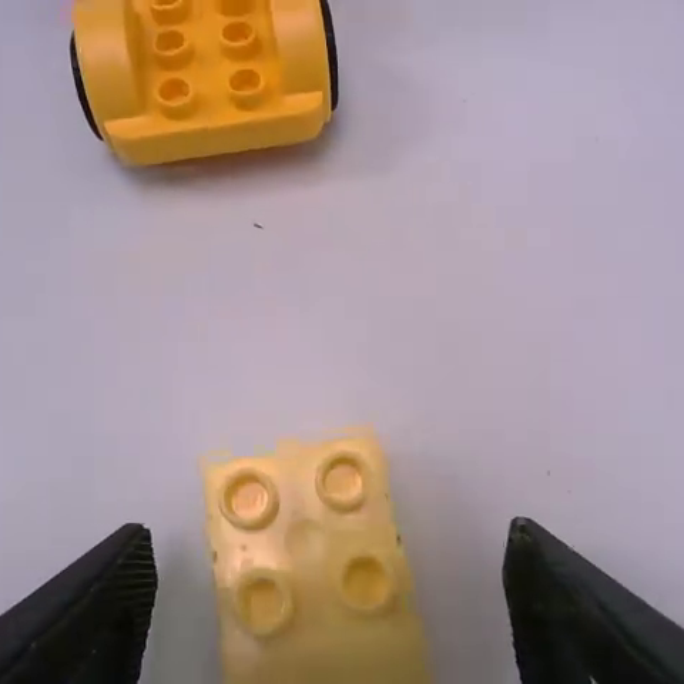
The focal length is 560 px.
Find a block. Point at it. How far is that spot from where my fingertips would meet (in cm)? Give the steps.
Where the fingertips would meet: at (327, 553), depth ≈ 9.5 cm
Block: at (314, 584), depth ≈ 9.0 cm
Ahead = object depth − fingertip depth = 9.0 − 9.5 = -0.5 cm
Right of the fingertips ≈ -0.2 cm
Down from the fingertips ≈ 0.3 cm
Straight-line distance = √(ahead² + right² + down²) = √((-0.5)² + (-0.2)² + 0.3²) = 0.6 cm
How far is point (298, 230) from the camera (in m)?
0.140
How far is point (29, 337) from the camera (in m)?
0.129
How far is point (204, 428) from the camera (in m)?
0.120
